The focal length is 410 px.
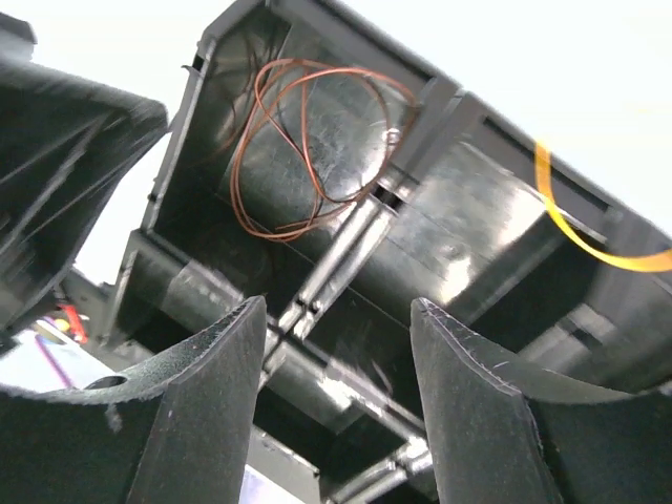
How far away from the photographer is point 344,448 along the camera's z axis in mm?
377

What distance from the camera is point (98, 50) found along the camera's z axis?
305mm

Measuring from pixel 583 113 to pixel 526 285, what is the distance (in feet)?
0.36

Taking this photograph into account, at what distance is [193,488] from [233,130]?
0.25 meters

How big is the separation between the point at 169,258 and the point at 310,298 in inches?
3.79

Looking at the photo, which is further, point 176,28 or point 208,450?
point 176,28

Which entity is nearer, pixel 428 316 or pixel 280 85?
pixel 428 316

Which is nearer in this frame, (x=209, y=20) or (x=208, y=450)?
(x=208, y=450)

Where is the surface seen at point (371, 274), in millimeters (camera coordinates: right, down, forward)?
(24, 15, 320)

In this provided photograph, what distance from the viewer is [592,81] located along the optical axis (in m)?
0.23

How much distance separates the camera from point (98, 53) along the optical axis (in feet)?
1.00

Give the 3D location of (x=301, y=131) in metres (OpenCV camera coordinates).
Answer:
(-0.027, -0.086, 0.285)

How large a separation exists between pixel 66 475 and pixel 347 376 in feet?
0.76

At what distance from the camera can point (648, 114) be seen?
0.741ft

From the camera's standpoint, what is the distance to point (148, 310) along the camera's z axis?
1.255ft

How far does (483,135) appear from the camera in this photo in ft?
0.71

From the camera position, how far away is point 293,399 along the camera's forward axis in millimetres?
411
